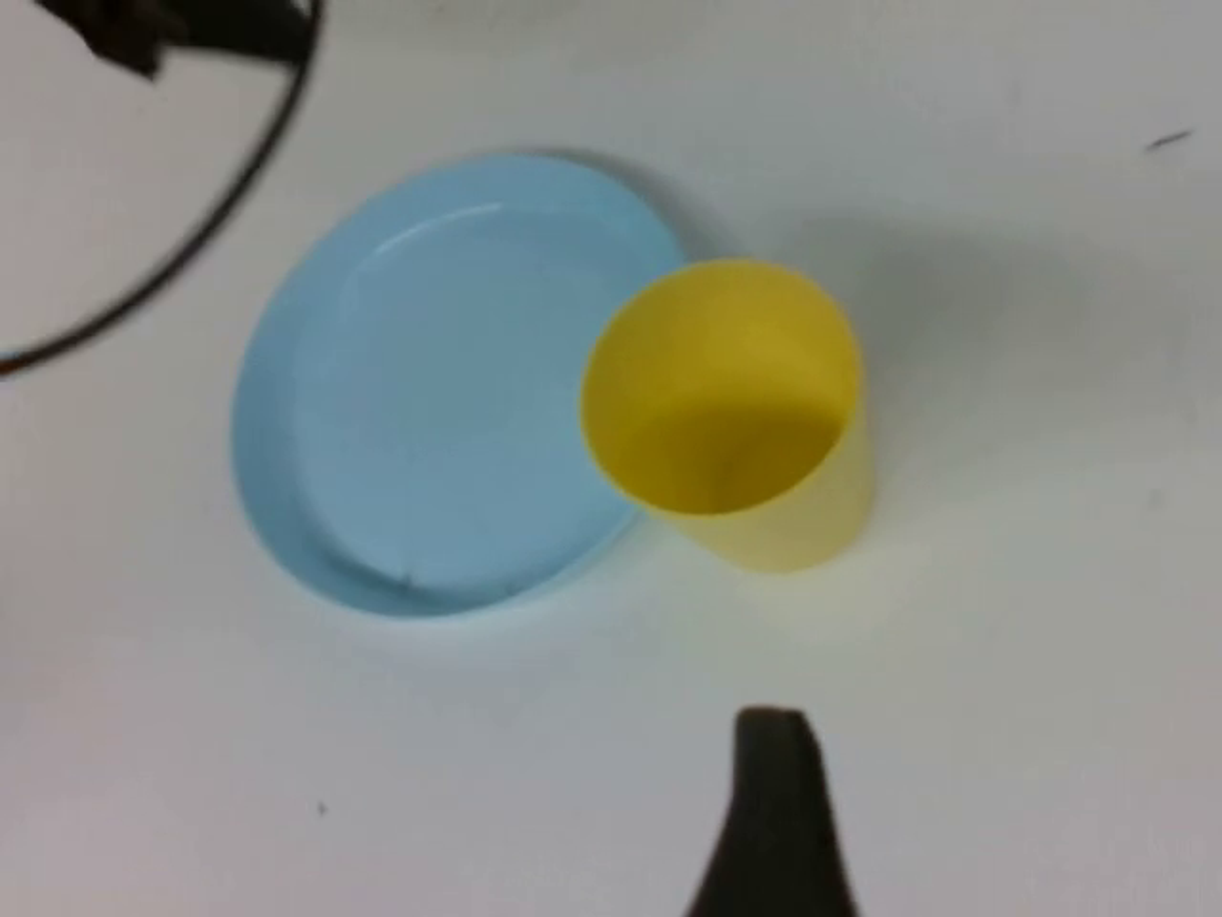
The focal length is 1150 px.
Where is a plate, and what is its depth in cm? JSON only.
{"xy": [417, 478], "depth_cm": 45.0}
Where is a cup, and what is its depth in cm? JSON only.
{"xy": [722, 390], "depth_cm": 37.5}
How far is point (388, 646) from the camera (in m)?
0.435
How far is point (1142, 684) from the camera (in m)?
0.344
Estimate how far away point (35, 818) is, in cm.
46.6
